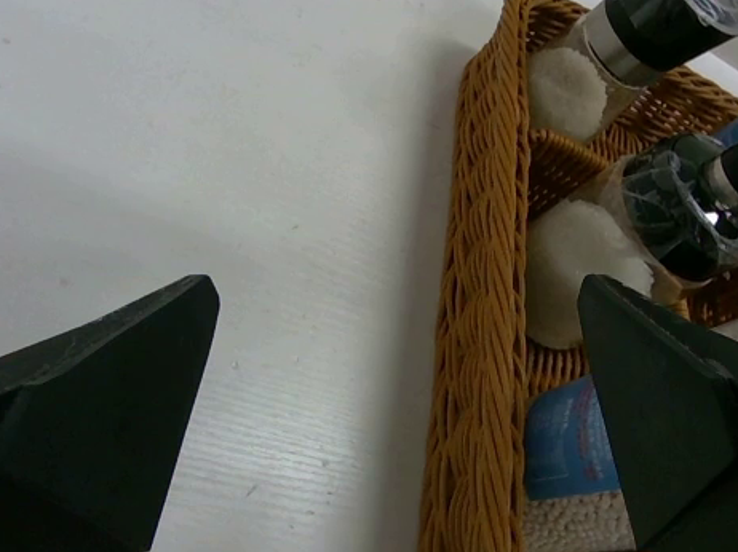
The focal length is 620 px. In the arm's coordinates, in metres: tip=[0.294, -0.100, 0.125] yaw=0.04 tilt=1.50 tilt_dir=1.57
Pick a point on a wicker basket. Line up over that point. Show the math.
Wicker basket: pixel (513, 171)
Spot straight below the gripper: (248, 417)
Gap right in the picture ≈ 0.080 m
Gap up in the picture ≈ 0.102 m
Picture right, in the arm's axes = (cos(yaw), sin(yaw)) = (cos(0.04), sin(0.04)) = (0.999, 0.040)
Picture up, in the arm's axes = (-sin(yaw), cos(yaw)) = (-0.040, 0.999)
Move = gap right × picture right + gap up × picture up = 0.080 × (0.999, 0.040) + 0.102 × (-0.040, 0.999) = (0.076, 0.105) m
Goal = tip + move = (0.294, -0.100) + (0.076, 0.105) = (0.370, 0.005) m
Length of the move = √(0.076² + 0.105²) = 0.130 m
Lined up before moving (within 0.02 m)? 0.130 ≥ 0.02, so no
